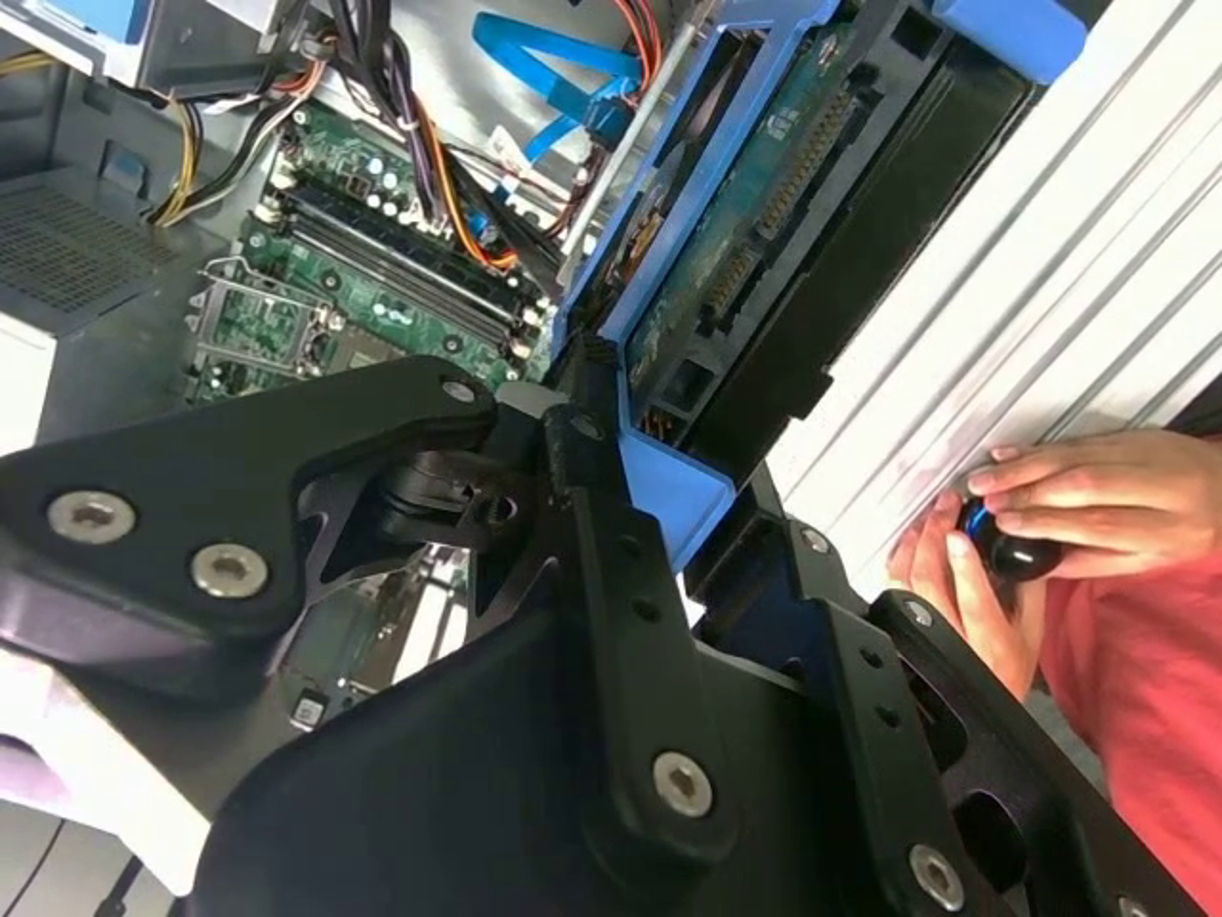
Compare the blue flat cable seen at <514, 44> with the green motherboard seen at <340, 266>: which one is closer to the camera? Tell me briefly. The blue flat cable.
